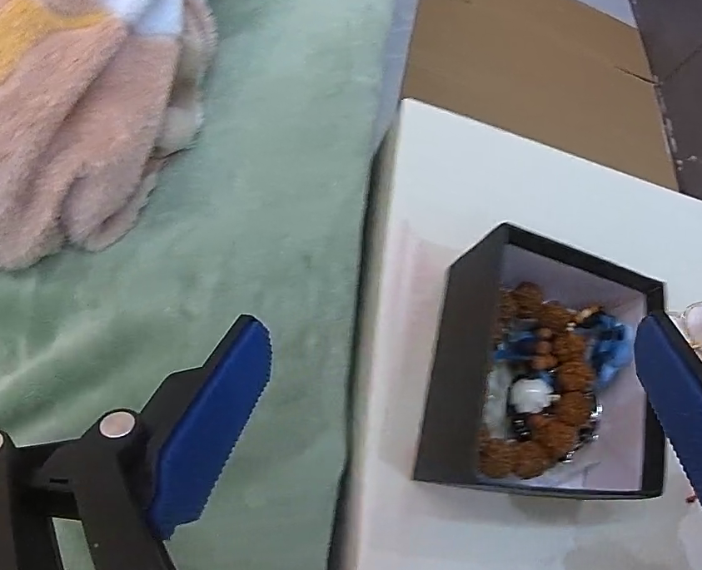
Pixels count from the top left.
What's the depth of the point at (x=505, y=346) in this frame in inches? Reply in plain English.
The distance from the camera to the point at (x=505, y=346) is 9.7 in.
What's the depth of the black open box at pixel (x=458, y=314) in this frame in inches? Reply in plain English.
The camera's distance to the black open box at pixel (x=458, y=314) comes out to 9.4 in.
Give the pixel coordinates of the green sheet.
(x=116, y=281)
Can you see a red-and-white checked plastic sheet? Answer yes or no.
No
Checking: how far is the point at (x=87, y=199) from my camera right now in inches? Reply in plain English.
Measured from the camera, the point at (x=87, y=199) is 8.3 in away.
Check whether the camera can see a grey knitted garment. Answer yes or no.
No
